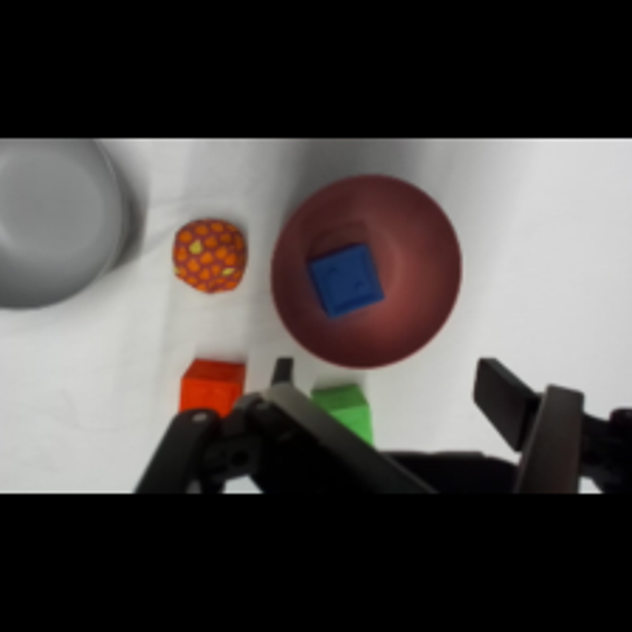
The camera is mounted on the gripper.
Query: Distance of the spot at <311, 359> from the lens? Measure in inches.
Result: 15.0
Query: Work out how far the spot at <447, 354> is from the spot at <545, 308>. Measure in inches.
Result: 5.0
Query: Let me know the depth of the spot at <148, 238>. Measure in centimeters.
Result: 33.2
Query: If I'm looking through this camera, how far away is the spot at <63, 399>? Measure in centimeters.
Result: 36.0
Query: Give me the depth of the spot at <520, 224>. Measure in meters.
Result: 0.370
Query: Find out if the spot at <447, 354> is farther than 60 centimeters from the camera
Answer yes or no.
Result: no
